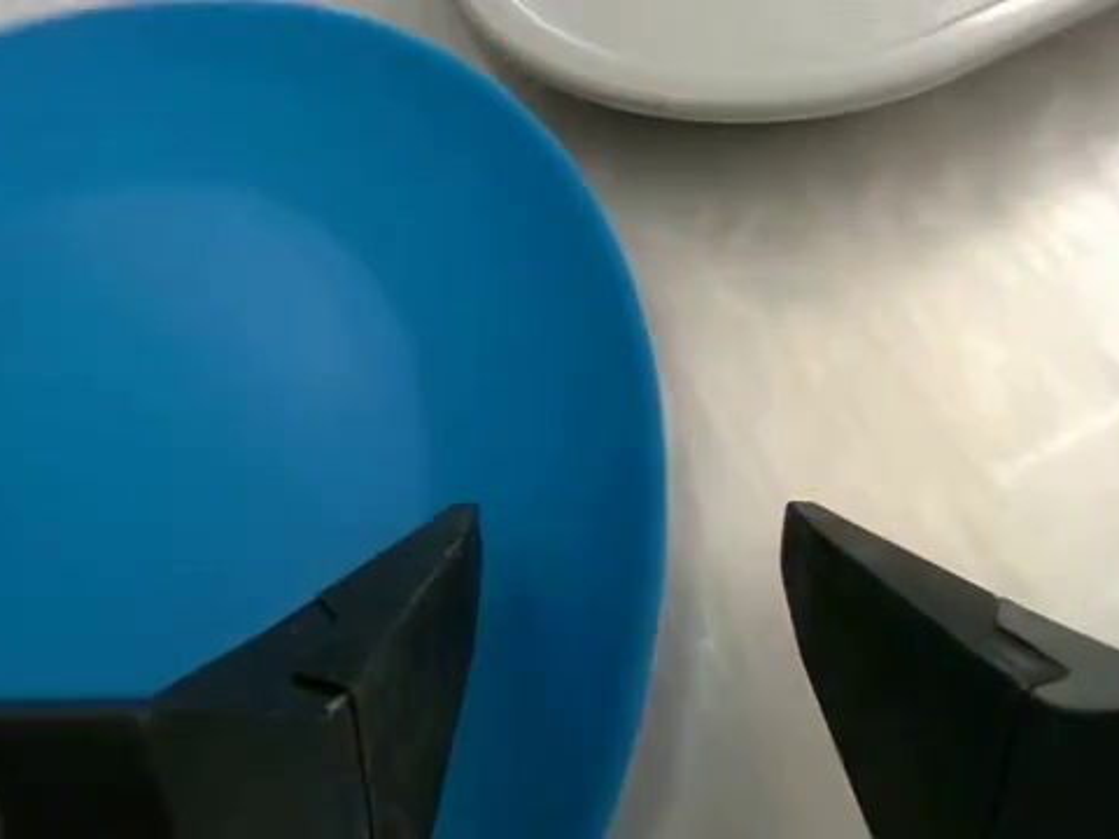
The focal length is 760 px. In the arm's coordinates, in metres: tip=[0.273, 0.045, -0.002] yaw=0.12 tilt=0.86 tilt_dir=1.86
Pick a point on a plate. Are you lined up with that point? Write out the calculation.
Plate: at (243, 325)
Spot straight below the gripper: (653, 547)
Gap right in the picture ~ -0.082 m
Gap up in the picture ~ 0.054 m
Picture right, in the arm's axes = (cos(yaw), sin(yaw)) = (cos(0.12), sin(0.12)) = (0.993, 0.120)
Picture up, in the arm's axes = (-sin(yaw), cos(yaw)) = (-0.120, 0.993)
Move = gap right * picture right + gap up * picture up = -0.082 * (0.993, 0.120) + 0.054 * (-0.120, 0.993) = (-0.088, 0.044) m
Goal = tip + move = (0.273, 0.045) + (-0.088, 0.044) = (0.185, 0.089) m
Distance to move = sqrt((-0.088)**2 + 0.044**2) = 0.098 m
Lined up (within 0.02 m)? 0.098 >= 0.02, so no
